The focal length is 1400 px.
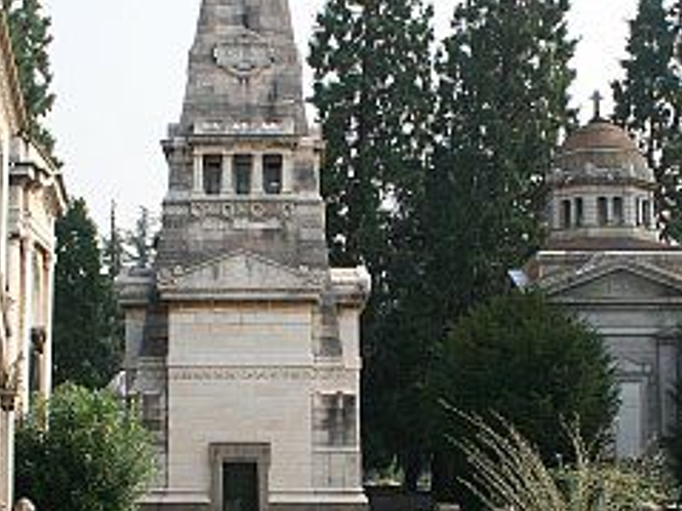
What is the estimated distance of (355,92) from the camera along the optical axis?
49186 millimetres

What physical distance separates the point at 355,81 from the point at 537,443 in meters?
18.2

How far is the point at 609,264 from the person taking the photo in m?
44.2

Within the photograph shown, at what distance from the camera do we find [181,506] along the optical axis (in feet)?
121

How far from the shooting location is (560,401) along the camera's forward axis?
35.8 meters

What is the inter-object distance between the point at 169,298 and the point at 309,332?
3849 millimetres

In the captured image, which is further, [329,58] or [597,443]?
[329,58]

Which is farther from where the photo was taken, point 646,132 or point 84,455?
point 646,132

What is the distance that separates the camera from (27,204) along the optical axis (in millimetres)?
27797

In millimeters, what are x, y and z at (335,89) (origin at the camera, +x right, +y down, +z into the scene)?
(-210, -5750, 49232)

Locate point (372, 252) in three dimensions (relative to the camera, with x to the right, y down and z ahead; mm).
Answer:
(1053, -85, 47515)

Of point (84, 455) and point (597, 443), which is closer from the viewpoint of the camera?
point (84, 455)

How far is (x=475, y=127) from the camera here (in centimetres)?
4747

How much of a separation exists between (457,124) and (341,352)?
530 inches

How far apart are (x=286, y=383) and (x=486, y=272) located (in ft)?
37.1

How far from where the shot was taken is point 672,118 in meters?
53.6

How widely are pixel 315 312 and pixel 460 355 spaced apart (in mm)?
4083

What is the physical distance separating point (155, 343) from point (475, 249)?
41.0 feet

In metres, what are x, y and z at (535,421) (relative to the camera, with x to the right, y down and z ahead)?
(4.86, 4.15, 35.18)

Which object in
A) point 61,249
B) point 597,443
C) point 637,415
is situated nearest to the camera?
point 597,443

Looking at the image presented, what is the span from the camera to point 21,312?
2777cm

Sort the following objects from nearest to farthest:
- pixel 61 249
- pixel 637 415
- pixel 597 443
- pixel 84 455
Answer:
pixel 84 455, pixel 597 443, pixel 637 415, pixel 61 249

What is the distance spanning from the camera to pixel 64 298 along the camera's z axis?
52.5 m
